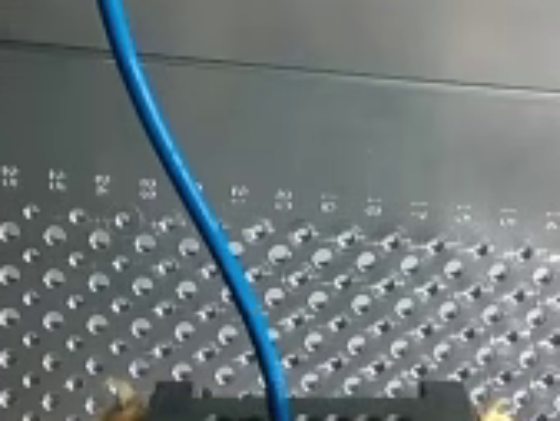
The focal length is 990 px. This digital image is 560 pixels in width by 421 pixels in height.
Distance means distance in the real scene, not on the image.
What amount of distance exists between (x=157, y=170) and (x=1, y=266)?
84 millimetres

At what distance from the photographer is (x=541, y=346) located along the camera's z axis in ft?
1.49

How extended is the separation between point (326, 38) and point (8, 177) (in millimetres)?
150

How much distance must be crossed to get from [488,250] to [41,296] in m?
0.20

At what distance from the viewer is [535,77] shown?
42.9 cm

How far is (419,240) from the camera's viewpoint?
44.5 centimetres

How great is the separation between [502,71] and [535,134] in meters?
0.03

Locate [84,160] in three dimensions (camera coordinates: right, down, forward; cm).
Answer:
(-8.5, -2.1, 43.9)

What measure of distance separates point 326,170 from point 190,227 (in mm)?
65

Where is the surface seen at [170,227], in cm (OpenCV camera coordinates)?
(-4.9, 0.7, 44.6)

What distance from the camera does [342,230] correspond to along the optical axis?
1.458 ft

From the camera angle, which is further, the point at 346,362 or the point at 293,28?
the point at 346,362

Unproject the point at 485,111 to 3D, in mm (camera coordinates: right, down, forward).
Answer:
(88, -42, 433)

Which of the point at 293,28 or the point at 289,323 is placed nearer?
the point at 293,28

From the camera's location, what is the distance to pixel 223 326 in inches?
17.89

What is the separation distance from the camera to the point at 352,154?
437 millimetres

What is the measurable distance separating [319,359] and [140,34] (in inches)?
6.45

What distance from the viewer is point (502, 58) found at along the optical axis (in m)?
0.43

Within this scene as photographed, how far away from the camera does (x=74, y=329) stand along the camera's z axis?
455 millimetres

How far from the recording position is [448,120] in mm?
433
